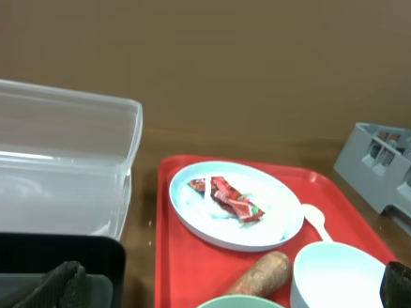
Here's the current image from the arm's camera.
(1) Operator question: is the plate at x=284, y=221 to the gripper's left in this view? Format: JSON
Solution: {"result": false}
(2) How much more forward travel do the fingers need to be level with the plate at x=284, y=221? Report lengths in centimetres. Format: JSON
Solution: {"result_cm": 26.7}
